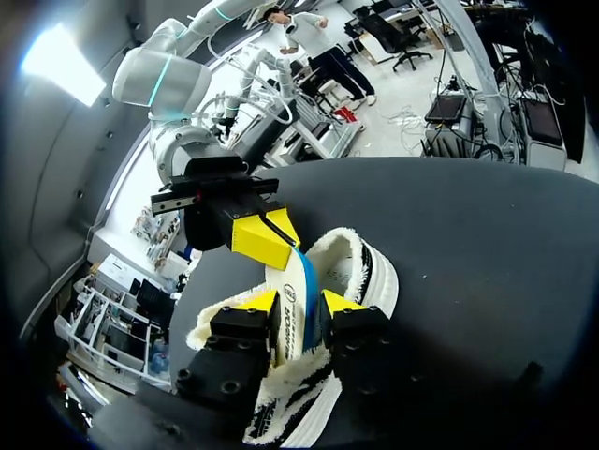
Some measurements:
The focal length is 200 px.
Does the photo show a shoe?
yes
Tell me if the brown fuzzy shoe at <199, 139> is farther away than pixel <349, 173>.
I can't see the brown fuzzy shoe here.
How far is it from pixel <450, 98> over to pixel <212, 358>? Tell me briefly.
It comes to 120.8 centimeters.
